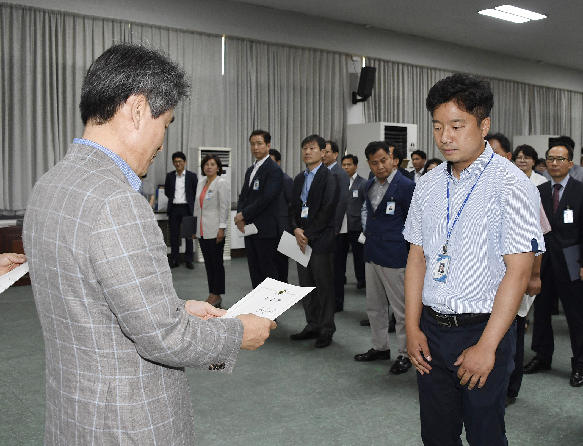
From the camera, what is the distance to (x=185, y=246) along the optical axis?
7.57 m

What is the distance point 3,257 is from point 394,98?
370 inches

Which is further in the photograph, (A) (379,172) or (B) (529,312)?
(B) (529,312)

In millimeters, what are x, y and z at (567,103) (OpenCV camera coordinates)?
(7228, -3128, 13008)

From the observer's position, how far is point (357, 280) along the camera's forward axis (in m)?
6.33

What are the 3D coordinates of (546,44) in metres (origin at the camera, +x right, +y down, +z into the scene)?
(5.30, -3.72, 10.32)

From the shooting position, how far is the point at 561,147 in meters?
3.38

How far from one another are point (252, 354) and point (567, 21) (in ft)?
27.3

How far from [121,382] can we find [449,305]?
1.01m

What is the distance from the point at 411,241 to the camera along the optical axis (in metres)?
1.76

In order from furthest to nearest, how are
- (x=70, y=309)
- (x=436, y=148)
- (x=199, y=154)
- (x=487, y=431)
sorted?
(x=436, y=148), (x=199, y=154), (x=487, y=431), (x=70, y=309)

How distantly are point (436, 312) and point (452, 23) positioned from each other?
8645mm

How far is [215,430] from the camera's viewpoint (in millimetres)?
2588

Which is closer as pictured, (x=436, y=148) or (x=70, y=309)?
(x=70, y=309)

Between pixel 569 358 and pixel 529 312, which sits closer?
pixel 569 358

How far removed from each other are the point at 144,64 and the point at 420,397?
135 centimetres

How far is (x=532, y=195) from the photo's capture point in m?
1.47

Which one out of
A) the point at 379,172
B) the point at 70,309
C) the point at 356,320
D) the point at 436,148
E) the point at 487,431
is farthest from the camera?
the point at 436,148

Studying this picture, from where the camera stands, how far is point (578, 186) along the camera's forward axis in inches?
127

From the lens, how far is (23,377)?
325 cm

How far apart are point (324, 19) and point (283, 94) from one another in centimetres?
159

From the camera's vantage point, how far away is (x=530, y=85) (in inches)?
478

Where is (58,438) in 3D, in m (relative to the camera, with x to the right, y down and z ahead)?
(-0.51, 0.47, 1.09)
